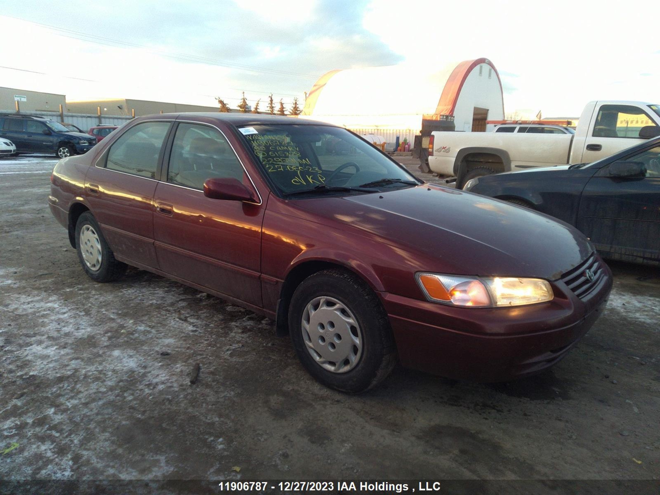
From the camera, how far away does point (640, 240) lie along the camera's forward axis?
4629 millimetres

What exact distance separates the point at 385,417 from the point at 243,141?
197 centimetres

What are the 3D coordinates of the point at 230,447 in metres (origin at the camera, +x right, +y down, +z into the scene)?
(-0.47, 0.94, 2.28)

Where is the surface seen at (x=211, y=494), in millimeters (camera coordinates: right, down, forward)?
(-487, 1018, 1999)

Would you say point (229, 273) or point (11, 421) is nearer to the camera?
point (11, 421)

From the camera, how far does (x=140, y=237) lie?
384 cm

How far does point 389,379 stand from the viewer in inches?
116

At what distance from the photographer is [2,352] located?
3129 millimetres

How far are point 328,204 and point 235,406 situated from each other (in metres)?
1.25

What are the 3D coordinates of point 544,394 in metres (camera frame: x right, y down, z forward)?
(1.23, 0.85, 2.80)

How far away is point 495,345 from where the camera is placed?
2.27 meters

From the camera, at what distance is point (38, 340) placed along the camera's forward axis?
3330 mm

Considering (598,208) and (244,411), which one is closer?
(244,411)

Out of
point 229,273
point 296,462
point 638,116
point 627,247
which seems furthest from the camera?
point 638,116

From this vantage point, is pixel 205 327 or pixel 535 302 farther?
pixel 205 327

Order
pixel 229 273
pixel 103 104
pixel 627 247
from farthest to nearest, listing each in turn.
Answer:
pixel 103 104, pixel 627 247, pixel 229 273

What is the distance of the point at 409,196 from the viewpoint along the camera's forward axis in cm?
326

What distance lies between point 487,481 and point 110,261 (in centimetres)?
355

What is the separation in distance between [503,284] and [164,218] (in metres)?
2.44

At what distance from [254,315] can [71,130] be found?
2050 centimetres

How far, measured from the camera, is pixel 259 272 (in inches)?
119

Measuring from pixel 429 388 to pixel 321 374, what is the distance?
0.65 metres

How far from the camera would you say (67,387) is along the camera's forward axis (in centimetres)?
277
